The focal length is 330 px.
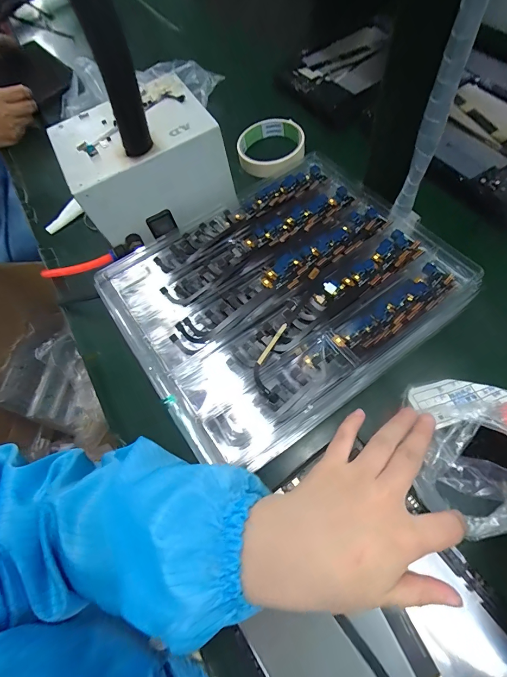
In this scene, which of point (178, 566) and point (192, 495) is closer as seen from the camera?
point (178, 566)

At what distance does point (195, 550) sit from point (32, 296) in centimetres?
75.0

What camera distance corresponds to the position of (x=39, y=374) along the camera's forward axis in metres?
0.72

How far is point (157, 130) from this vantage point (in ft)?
1.13

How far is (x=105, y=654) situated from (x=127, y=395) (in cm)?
32.7

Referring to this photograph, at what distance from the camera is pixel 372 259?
0.30 meters

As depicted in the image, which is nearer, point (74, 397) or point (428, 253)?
point (428, 253)

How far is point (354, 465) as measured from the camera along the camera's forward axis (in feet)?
0.73

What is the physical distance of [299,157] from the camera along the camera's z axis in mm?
425

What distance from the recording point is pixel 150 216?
36.7cm

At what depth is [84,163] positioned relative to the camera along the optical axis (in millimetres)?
337

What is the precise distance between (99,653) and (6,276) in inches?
27.36

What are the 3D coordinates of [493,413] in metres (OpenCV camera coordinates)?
(0.174, 0.054, 0.242)

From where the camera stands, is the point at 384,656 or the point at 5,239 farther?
the point at 5,239

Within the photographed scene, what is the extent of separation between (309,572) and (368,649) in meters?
0.09

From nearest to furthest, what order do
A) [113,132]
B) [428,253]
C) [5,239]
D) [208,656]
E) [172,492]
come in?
[172,492] < [208,656] < [428,253] < [113,132] < [5,239]

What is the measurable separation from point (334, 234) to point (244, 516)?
0.824 feet

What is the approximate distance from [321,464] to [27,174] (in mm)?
676

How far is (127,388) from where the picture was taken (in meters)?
0.53

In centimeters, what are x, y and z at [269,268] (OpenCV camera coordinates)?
(1.5, -6.3, 30.2)

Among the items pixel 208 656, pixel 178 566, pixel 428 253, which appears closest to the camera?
pixel 178 566

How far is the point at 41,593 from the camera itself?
0.744ft

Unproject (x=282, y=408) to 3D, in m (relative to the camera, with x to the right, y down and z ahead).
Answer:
(0.022, 0.053, 0.253)
